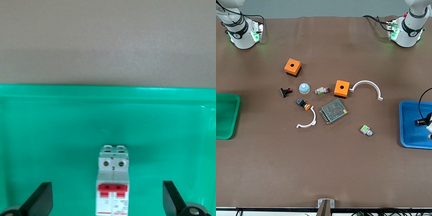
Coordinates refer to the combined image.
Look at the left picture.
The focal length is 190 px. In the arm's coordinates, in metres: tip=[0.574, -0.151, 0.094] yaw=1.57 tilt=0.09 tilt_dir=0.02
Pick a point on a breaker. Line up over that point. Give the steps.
Breaker: at (114, 188)
Where the gripper would land: (110, 153)
Error right in the picture ≈ 0.006 m
Error up in the picture ≈ -0.025 m
Picture right, in the arm's axes = (cos(yaw), sin(yaw)) = (cos(1.57), sin(1.57)) = (0.001, 1.000)
Picture up, in the arm's axes = (-sin(yaw), cos(yaw)) = (-1.000, 0.001)
Move = error right × picture right + error up × picture up = 0.006 × (0.001, 1.000) + (-0.025) × (-1.000, 0.001) = (0.025, 0.006) m
Goal = tip + move = (0.574, -0.151) + (0.025, 0.006) = (0.599, -0.145) m
Length of the move = √(0.025² + 0.006²) = 0.026 m
Lined up already (within 0.02 m)? 0.026 ≥ 0.02, so no
